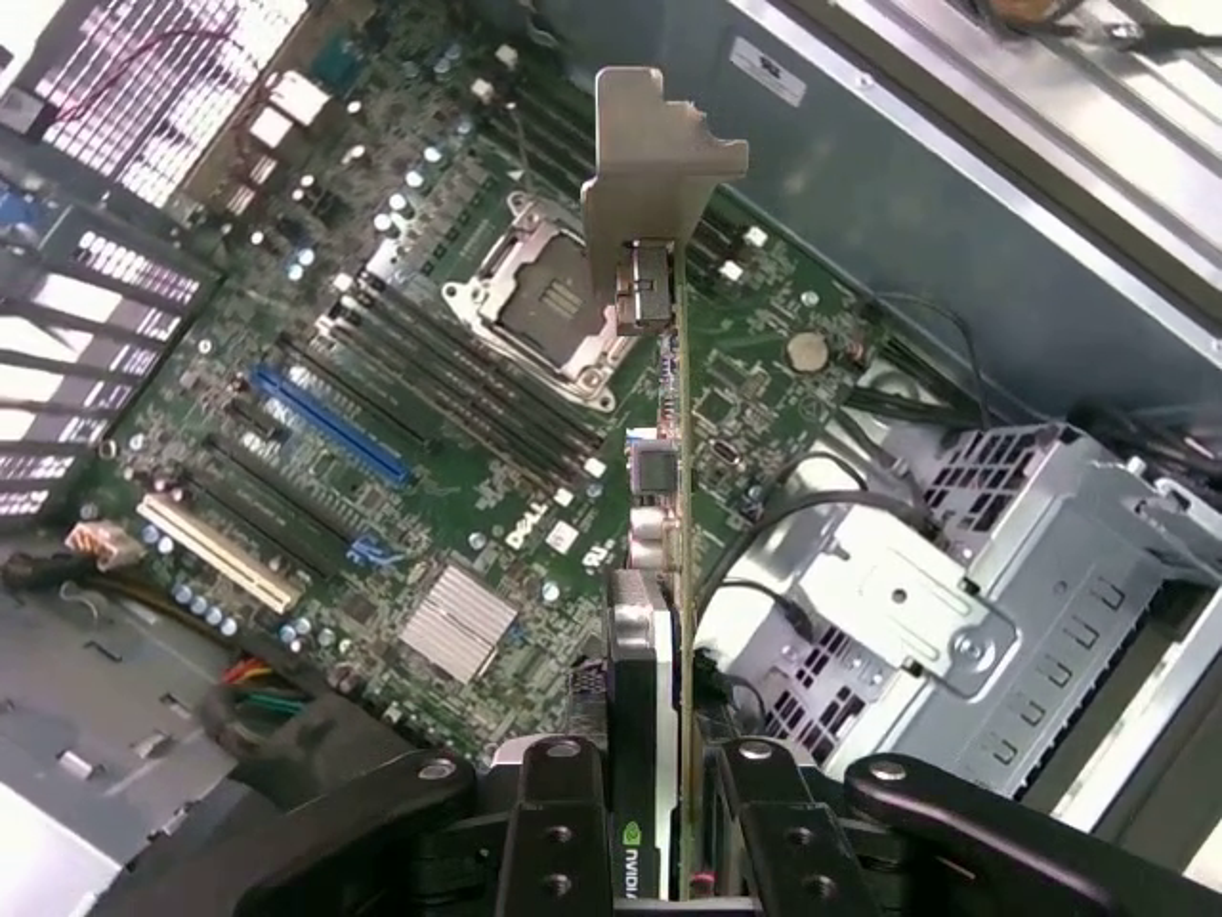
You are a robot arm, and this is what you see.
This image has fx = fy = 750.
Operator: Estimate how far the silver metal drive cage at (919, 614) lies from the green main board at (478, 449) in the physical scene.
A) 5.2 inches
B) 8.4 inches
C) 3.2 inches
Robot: B)
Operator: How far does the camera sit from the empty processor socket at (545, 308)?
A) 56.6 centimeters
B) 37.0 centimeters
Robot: B)
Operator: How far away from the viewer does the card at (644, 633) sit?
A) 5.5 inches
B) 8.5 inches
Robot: A)
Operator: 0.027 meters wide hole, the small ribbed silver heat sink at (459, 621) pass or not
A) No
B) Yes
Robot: A)
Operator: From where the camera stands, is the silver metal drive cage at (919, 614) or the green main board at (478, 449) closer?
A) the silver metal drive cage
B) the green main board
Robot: A)
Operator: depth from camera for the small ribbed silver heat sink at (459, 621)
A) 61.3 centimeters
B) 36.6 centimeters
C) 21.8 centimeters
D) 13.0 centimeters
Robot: B)
